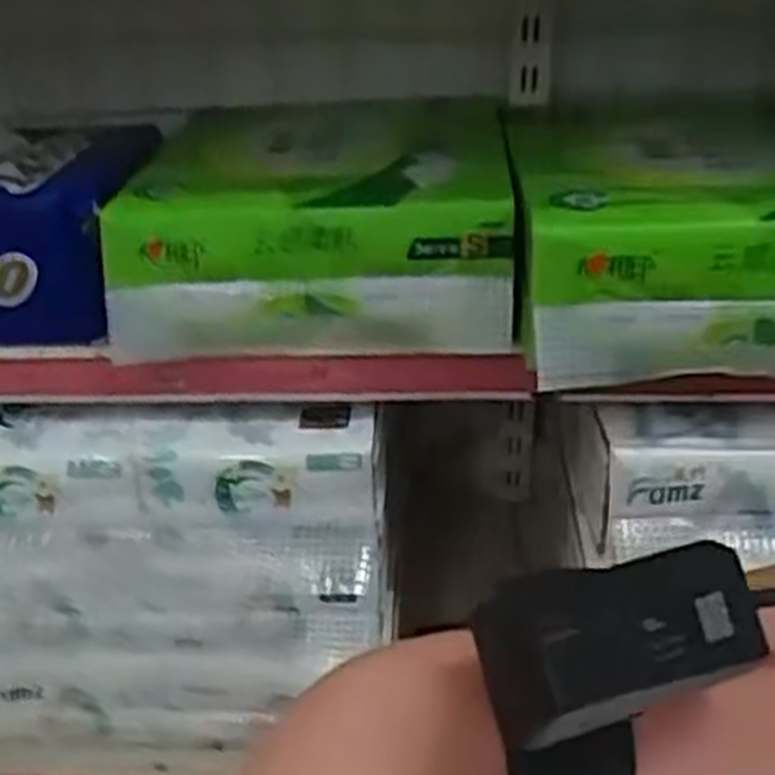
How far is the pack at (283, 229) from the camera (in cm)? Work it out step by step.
Edge pixels: (100, 234), (515, 226)
Physical span ~ 31.1 cm
Apparent span = sqrt((515 - 100)**2 + (234 - 226)**2) = 415 px
Focal length ~ 1030 px
Depth = focal length * physical span / apparent span = 1030 * 31.1 / 415 = 77.2 cm
